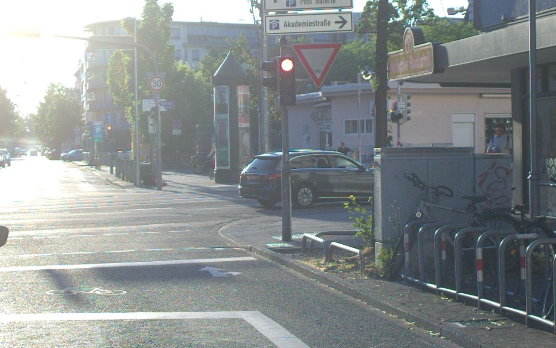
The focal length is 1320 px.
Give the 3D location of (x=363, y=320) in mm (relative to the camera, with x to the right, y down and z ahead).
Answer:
(796, 1361, 12335)

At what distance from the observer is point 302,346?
10.6 metres

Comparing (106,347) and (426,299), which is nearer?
(106,347)

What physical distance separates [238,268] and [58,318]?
18.4 ft

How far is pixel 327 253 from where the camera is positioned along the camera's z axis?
1925cm

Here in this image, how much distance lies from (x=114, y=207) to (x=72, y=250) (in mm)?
13132

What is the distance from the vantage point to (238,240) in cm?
2335

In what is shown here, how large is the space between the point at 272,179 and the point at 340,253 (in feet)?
48.1

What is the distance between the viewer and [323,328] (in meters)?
11.7

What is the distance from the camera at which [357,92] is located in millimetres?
57781

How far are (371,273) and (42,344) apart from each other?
603 cm

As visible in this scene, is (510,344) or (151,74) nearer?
(510,344)

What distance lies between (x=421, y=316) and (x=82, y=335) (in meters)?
3.12

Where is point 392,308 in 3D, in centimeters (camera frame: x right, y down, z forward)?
(113, 131, 1302)

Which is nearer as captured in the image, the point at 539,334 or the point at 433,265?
the point at 539,334

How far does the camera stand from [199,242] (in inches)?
896

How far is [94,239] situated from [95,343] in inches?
505

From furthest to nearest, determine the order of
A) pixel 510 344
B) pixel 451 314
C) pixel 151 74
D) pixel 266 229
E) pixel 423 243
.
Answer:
pixel 151 74 → pixel 266 229 → pixel 423 243 → pixel 451 314 → pixel 510 344

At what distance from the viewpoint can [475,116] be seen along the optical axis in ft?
192

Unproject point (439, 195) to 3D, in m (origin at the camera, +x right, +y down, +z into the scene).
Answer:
(1.87, 0.25, 15.36)

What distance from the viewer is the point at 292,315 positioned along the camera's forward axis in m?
12.6

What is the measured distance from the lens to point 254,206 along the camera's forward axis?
111 feet

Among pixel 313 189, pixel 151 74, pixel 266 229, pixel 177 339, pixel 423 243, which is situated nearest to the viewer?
pixel 177 339
